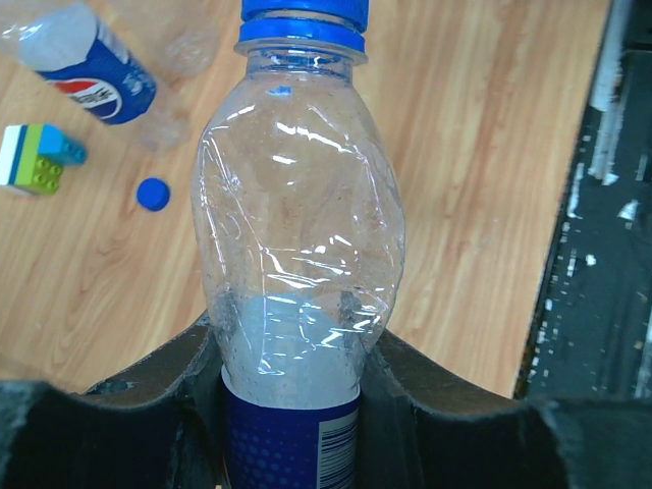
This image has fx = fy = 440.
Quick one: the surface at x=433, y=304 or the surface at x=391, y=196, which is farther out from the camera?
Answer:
the surface at x=433, y=304
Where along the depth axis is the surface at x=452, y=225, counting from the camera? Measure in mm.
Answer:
347 mm
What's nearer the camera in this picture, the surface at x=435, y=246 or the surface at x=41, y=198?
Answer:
the surface at x=435, y=246
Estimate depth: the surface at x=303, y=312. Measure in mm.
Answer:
91 mm
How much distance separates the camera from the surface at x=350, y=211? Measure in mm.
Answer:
96 mm
